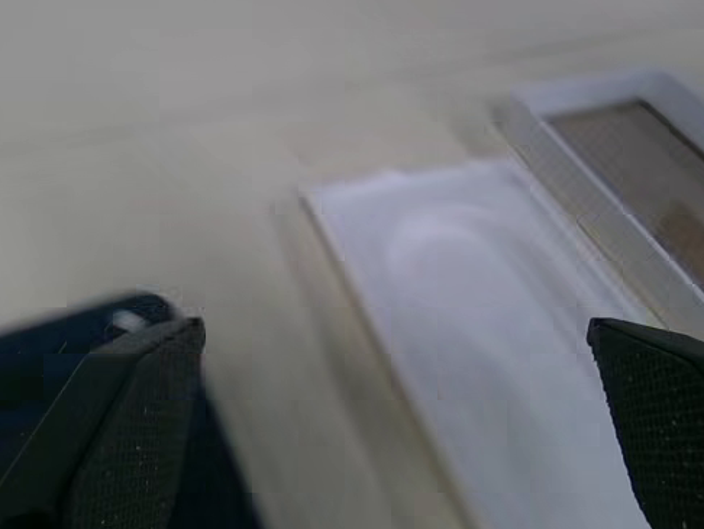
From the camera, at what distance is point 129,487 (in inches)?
2.66

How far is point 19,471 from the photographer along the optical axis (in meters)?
0.057

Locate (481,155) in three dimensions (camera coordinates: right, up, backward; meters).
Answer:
(0.058, 0.049, -0.259)

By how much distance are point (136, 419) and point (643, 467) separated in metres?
0.072

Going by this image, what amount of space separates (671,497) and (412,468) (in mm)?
92

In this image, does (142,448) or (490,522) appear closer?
(142,448)

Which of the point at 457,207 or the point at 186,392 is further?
the point at 457,207

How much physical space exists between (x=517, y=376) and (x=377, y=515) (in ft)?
0.224

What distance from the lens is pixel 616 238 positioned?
23.0 centimetres

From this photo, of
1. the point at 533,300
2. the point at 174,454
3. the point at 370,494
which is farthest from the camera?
the point at 533,300

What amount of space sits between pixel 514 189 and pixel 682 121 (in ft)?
0.391

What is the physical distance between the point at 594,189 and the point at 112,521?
0.739ft

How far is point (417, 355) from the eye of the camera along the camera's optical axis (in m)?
0.186

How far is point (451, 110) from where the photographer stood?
0.279 metres

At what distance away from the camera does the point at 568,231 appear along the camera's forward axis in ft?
0.775

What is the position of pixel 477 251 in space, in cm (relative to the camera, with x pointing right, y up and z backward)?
(4.8, 0.5, -22.1)

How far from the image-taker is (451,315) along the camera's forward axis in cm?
19.9

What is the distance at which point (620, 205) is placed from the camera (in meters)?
0.231

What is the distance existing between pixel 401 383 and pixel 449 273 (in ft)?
0.169

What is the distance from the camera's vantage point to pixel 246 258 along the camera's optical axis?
0.200 meters

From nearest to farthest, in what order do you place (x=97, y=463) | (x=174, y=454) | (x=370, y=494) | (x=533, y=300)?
1. (x=97, y=463)
2. (x=174, y=454)
3. (x=370, y=494)
4. (x=533, y=300)

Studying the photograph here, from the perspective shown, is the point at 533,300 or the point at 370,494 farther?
the point at 533,300

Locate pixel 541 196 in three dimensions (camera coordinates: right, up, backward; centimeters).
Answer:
(8.1, 2.9, -24.6)
